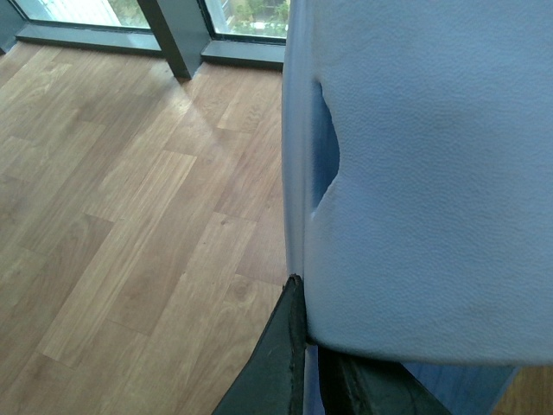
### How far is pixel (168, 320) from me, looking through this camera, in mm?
664

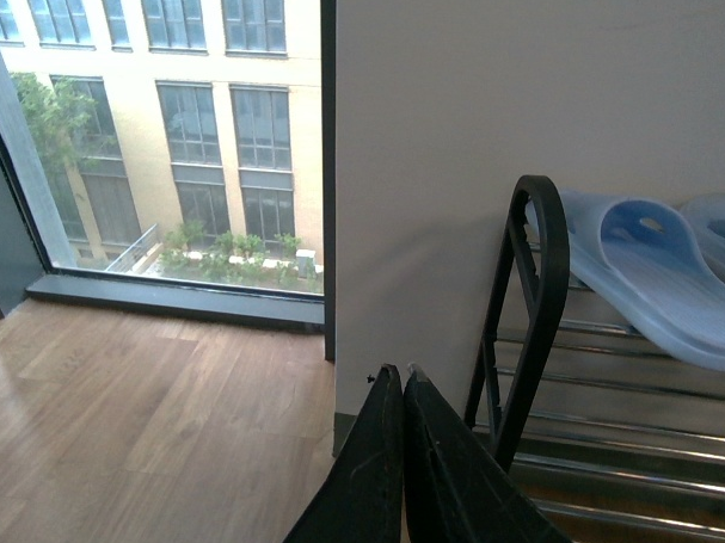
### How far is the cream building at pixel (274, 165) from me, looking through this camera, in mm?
1017

